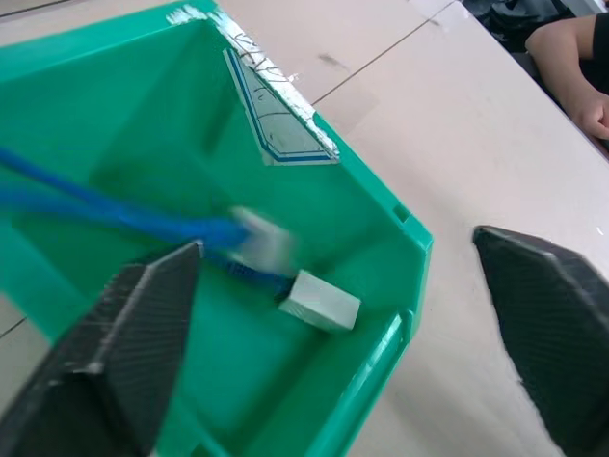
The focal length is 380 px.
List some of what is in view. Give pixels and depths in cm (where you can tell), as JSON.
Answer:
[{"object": "small white coupler", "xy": [318, 303], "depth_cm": 19.5}, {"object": "blue cable", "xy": [111, 214]}]

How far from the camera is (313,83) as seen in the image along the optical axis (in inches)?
12.08

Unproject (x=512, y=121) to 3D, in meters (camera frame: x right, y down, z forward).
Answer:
(0.233, -0.120, 0.423)

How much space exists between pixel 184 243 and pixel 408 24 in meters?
0.43

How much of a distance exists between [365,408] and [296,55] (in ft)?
0.89

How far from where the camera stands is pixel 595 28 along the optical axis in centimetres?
77.3

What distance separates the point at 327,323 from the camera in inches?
7.79

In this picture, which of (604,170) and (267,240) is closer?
(267,240)

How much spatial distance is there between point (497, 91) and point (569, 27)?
551 mm

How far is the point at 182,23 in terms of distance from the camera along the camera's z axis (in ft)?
0.54

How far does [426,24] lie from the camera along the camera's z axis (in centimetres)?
43.8

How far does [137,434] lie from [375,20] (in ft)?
1.40

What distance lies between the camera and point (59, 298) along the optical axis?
0.11 metres

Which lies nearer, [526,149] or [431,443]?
[431,443]

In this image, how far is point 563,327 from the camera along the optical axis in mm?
66

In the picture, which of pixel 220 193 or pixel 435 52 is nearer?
pixel 220 193

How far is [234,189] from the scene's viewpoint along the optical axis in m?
0.21

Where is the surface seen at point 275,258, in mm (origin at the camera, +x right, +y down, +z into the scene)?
(-16, 17, 208)
